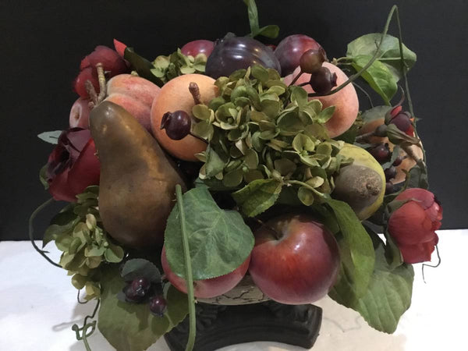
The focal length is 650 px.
the red apple located at 294,260 camera distance: 493 millimeters
distance from camera to the dark plum located at 239,56: 547 millimeters
distance camera to the brown pear located at 132,178: 508 millimeters
